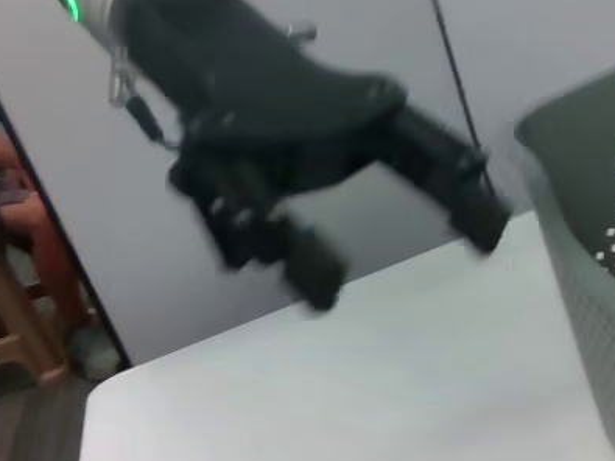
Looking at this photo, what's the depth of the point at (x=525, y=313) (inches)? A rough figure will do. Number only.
27

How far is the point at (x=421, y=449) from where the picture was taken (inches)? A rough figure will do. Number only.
23

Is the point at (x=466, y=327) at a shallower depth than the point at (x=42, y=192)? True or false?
true

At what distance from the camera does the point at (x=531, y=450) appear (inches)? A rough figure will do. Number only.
22

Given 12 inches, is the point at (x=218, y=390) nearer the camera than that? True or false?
false

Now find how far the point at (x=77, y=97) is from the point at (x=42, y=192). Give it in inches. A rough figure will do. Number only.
4

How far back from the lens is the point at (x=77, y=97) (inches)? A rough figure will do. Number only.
32

